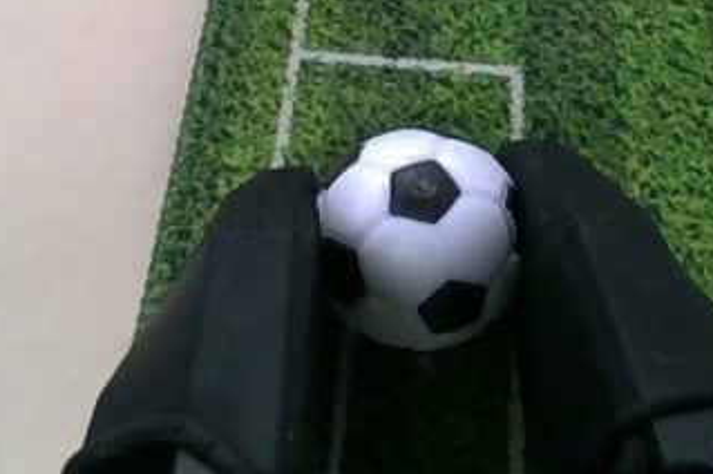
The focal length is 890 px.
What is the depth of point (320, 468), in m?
0.088
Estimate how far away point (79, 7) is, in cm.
12.0
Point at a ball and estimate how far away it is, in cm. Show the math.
Position in the image: (423, 238)
Edges: (411, 129), (425, 350)
Size in the image = sqrt((425 - 411)^2 + (350 - 129)^2) = 221 px
Physical size: about 2.1 cm
Depth = focal length * physical size / size in the image = 890 * 2.1 / 221 = 8.5 cm
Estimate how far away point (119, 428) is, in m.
0.060
